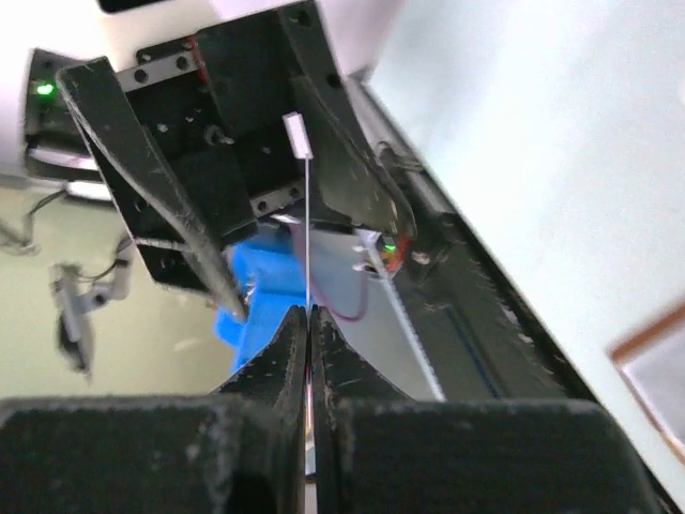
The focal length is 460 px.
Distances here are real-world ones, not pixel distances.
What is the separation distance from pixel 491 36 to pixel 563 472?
532mm

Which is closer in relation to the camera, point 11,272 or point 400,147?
point 400,147

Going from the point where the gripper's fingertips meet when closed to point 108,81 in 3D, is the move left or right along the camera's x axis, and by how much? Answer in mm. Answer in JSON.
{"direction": "left", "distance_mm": 85}

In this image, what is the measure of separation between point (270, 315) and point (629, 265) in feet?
1.746

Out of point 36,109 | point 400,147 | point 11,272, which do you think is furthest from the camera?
point 11,272

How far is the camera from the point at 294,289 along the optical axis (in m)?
0.759

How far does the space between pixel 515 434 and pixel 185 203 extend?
166 millimetres

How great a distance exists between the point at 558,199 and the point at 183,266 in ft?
1.039

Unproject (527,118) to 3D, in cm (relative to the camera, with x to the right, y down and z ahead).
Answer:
(16.8, -12.7, 43.3)

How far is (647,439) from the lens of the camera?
12.44 inches

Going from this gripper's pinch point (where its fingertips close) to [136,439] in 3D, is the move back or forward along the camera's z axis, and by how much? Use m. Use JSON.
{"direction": "back", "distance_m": 0.118}

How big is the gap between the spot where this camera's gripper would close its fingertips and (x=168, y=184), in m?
0.081

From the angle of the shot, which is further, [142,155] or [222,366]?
[222,366]

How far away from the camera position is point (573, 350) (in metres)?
0.367

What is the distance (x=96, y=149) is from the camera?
0.190 m

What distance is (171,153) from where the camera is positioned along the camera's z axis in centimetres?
22.0

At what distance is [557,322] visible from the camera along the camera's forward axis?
38.2 cm

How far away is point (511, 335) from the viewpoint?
419 mm

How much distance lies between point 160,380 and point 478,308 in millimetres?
1357

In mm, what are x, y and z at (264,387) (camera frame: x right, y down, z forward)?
(-14, 23, 80)

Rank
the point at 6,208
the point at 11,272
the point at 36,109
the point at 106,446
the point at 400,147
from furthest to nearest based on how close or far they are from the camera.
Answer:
the point at 11,272 > the point at 6,208 > the point at 400,147 > the point at 36,109 > the point at 106,446

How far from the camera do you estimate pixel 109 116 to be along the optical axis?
0.180 meters

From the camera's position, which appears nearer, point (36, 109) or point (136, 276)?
point (36, 109)

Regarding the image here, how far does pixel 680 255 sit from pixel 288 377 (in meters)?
0.322

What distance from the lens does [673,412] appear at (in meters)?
0.303

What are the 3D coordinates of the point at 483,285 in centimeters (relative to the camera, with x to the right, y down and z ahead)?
(13.5, 2.7, 45.5)

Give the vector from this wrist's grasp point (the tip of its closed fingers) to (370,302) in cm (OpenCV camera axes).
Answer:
(4.8, 4.4, 47.8)
